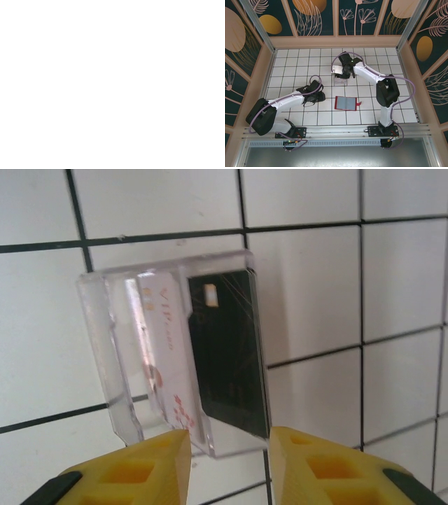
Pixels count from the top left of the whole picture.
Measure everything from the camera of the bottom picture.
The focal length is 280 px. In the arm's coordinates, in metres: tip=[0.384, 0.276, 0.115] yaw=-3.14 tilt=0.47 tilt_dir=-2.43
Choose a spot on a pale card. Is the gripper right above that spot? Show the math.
Pale card: at (168, 359)
Where the gripper would land: (193, 394)
Gap right in the picture ≈ -0.009 m
Gap up in the picture ≈ 0.017 m
Picture right, in the arm's axes = (cos(yaw), sin(yaw)) = (cos(-3.14), sin(-3.14)) = (-1.000, -0.002)
Picture up, in the arm's axes = (-sin(yaw), cos(yaw)) = (0.002, -1.000)
Move = gap right * picture right + gap up * picture up = -0.009 * (-1.000, -0.002) + 0.017 * (0.002, -1.000) = (0.009, -0.017) m
New position = tip + move = (0.384, 0.276) + (0.009, -0.017) = (0.393, 0.259) m
Length of the move = sqrt(0.009^2 + (-0.017)^2) = 0.019 m
Lined up (within 0.02 m)? 0.019 < 0.02, so yes
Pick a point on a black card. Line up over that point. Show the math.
Black card: at (227, 359)
Where the gripper would land: (193, 394)
Gap right in the picture ≈ 0.020 m
Gap up in the picture ≈ 0.016 m
Picture right, in the arm's axes = (cos(yaw), sin(yaw)) = (cos(-3.14), sin(-3.14)) = (-1.000, -0.002)
Picture up, in the arm's axes = (-sin(yaw), cos(yaw)) = (0.002, -1.000)
Move = gap right * picture right + gap up * picture up = 0.020 * (-1.000, -0.002) + 0.016 * (0.002, -1.000) = (-0.020, -0.016) m
New position = tip + move = (0.384, 0.276) + (-0.020, -0.016) = (0.364, 0.260) m
Length of the move = sqrt((-0.020)^2 + (-0.016)^2) = 0.026 m
Lined up before moving (within 0.02 m)? 0.026 >= 0.02, so no
